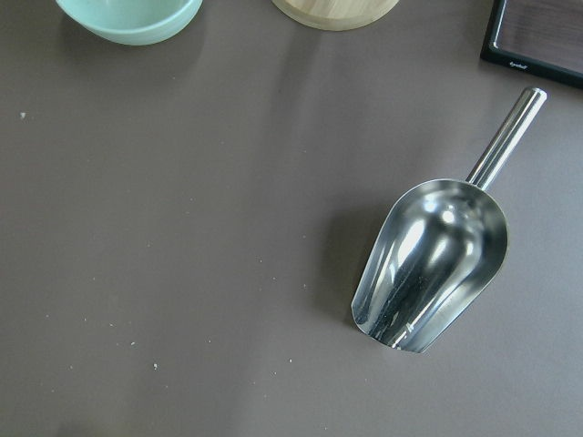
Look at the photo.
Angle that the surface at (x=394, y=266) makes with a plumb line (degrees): 71 deg
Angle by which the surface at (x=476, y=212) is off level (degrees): 54 deg
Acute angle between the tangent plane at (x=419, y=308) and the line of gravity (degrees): 77 deg
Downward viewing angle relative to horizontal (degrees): 82 deg
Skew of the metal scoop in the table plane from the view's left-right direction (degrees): 64 deg
